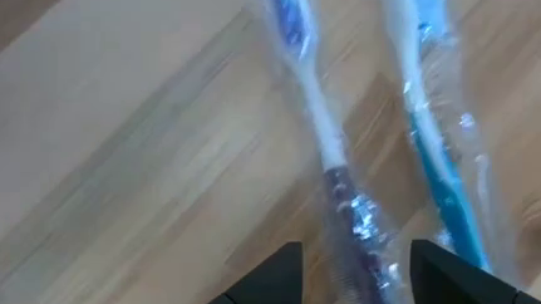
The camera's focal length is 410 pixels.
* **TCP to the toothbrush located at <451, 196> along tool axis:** 2 cm
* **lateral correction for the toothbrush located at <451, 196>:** right
